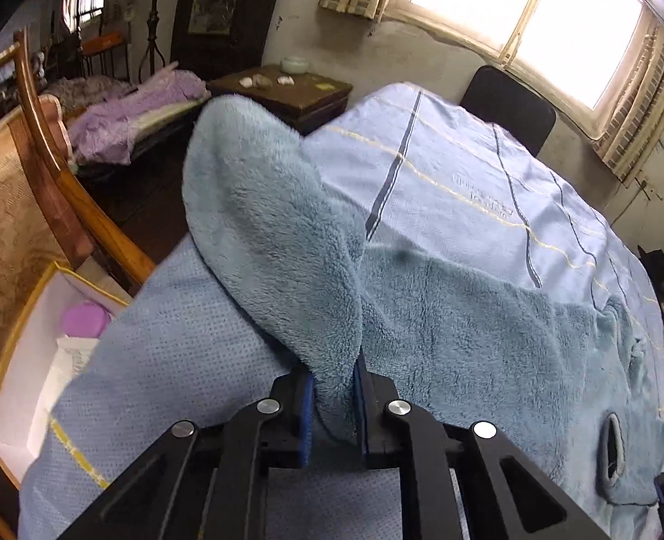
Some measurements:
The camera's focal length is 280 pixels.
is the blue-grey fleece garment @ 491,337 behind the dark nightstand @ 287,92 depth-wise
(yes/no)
no
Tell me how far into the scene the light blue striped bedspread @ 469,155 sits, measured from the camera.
32 centimetres
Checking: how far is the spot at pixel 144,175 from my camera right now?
115 centimetres
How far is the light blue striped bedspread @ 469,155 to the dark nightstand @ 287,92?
88 centimetres
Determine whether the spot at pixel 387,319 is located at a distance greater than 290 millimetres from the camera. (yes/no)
no
